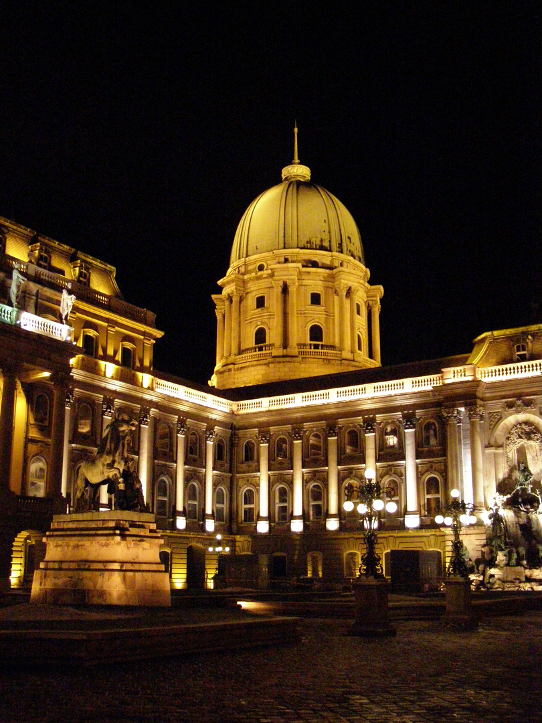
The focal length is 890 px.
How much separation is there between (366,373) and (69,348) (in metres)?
27.1

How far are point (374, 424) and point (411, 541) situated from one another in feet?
29.9

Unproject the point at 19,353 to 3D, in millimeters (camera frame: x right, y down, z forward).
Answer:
(-14098, -431, 49812)

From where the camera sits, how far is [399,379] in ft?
217

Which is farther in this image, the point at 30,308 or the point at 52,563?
the point at 30,308

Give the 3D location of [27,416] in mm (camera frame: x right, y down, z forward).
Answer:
(-14582, 3260, 53219)

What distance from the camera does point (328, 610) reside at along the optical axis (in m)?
33.5

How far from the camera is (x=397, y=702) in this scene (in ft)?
43.2

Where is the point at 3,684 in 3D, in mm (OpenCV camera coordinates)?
(-4283, 5160, 14227)

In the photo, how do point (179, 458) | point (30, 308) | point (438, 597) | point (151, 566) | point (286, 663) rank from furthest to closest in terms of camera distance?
1. point (179, 458)
2. point (30, 308)
3. point (438, 597)
4. point (151, 566)
5. point (286, 663)

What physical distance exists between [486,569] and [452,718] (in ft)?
147

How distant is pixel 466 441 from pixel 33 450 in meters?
29.0

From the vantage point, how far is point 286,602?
3662 centimetres

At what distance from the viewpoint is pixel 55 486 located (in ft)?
167

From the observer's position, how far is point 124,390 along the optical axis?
202 feet

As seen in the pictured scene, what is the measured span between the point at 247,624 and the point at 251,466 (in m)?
50.8

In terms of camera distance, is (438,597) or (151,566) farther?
(438,597)

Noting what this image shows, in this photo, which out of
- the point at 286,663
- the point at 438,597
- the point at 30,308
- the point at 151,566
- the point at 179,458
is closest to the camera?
the point at 286,663

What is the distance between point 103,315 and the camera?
61.6 meters

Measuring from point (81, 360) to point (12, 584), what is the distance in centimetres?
1640

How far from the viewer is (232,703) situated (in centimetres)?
1291

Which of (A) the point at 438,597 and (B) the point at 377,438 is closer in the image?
(A) the point at 438,597

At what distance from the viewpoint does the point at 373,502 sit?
3428 cm
